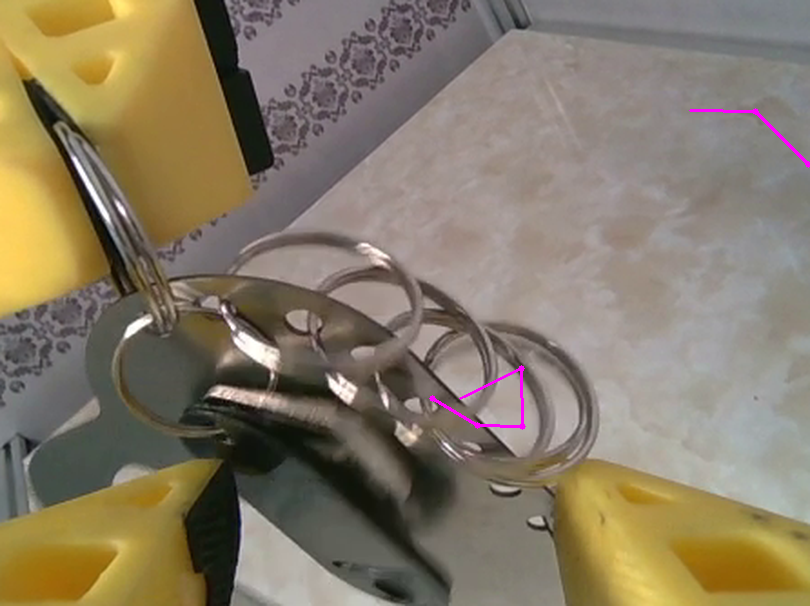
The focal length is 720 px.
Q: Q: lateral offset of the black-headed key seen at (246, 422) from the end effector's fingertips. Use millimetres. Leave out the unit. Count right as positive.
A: -23
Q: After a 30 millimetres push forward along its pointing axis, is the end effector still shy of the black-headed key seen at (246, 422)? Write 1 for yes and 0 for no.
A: 0
